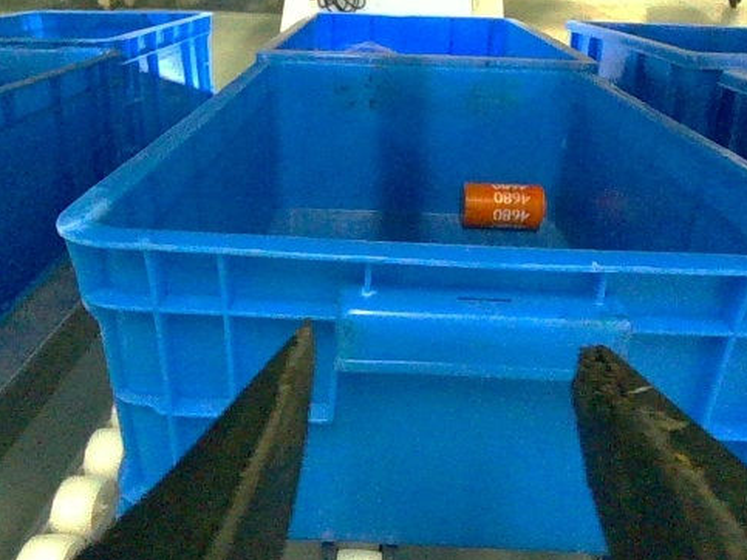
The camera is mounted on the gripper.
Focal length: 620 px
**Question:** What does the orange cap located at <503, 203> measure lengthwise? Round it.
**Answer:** 8 cm

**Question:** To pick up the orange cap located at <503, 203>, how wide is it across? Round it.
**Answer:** 4 cm

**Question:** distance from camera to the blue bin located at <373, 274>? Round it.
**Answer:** 22 cm

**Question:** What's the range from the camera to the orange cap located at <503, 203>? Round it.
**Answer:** 60 cm

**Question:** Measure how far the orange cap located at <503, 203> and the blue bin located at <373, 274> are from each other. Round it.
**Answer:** 40 cm

